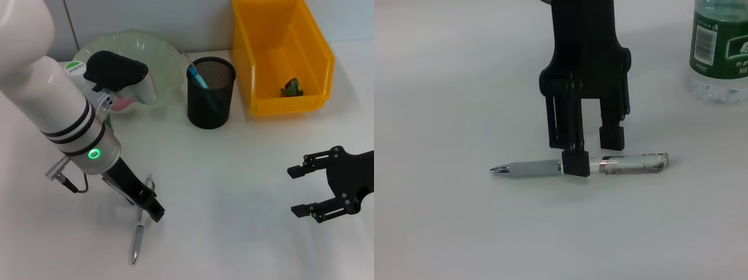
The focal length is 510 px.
- the pen @ x=610, y=166 z-depth: 39.0 cm
- camera range to the spot at pixel x=700, y=169: 39.0 cm
- depth of the spot at pixel x=539, y=179: 39.2 cm
- distance from camera to the spot at pixel x=663, y=79: 49.8 cm
- the spot at pixel x=576, y=170 depth from viewpoint: 37.8 cm
